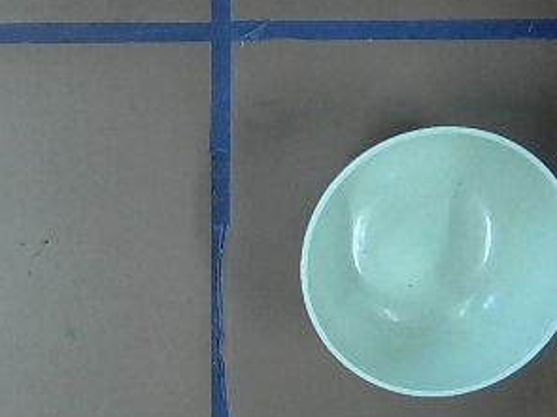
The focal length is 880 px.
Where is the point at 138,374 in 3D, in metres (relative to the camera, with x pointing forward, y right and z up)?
(0.487, -0.078, -0.092)

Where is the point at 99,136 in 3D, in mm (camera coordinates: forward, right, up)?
(454, -94, 37)

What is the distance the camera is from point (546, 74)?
1.523 ft

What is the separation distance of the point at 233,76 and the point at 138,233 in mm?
98

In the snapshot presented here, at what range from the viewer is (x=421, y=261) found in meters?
0.48

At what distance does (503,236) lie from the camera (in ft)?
1.53

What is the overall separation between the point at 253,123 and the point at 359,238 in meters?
0.08

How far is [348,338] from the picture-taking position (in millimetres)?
447

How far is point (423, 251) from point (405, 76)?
0.311 feet

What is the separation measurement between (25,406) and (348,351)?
186mm

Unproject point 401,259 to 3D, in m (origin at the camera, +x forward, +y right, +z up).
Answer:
(0.478, 0.066, -0.027)

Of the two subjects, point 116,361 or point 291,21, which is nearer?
point 291,21

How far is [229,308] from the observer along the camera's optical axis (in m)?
0.48

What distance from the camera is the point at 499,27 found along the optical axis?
1.497 ft

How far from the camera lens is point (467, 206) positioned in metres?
0.47

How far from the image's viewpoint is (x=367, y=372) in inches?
17.23

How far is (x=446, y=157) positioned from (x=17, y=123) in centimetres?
22.1

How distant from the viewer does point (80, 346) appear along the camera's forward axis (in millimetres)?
481

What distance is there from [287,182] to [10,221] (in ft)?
0.49
